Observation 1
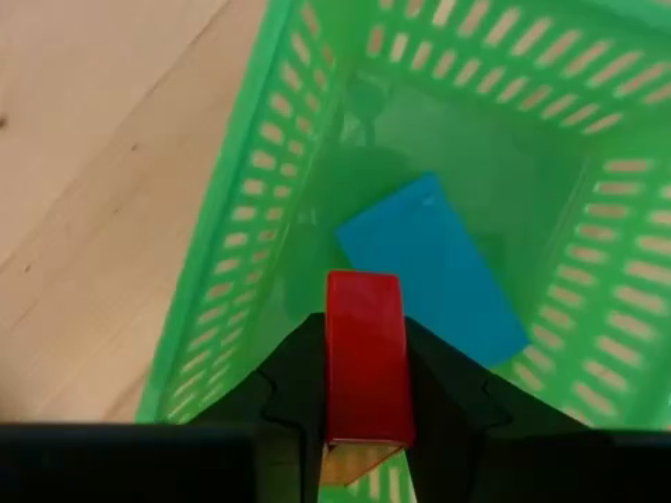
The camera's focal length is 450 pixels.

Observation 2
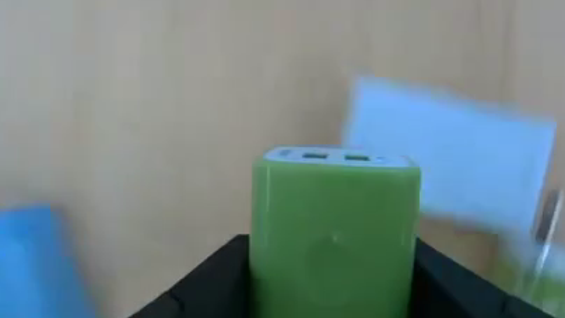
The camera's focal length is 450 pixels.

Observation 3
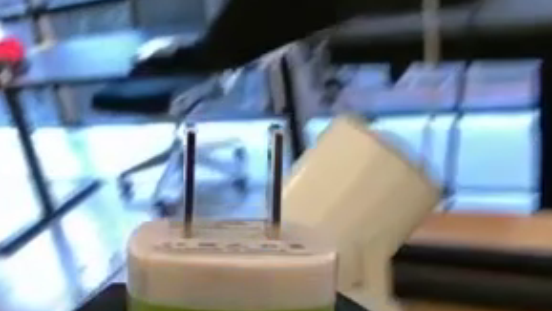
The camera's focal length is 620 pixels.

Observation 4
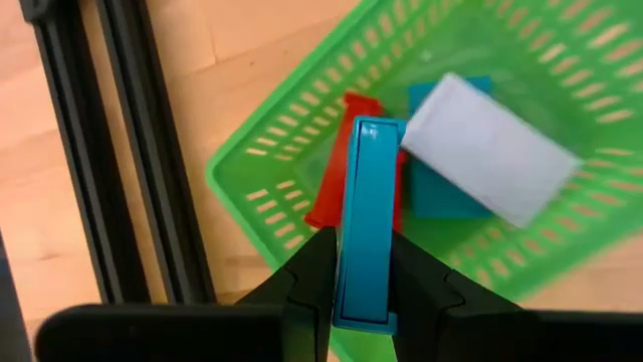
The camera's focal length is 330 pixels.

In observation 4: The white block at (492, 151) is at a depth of 13.0 cm.
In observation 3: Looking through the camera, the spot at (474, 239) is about 63.7 cm away.
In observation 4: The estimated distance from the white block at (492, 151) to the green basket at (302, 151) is 9.3 cm.
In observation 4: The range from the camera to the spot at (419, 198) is 15.5 cm.
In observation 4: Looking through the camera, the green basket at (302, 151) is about 17.8 cm away.
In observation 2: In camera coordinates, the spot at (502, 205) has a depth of 13.9 cm.
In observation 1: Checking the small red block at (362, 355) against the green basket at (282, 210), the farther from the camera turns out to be the green basket.
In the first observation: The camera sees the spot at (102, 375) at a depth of 16.3 cm.
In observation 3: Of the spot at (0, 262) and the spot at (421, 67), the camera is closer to the spot at (421, 67).
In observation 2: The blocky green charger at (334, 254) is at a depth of 8.7 cm.
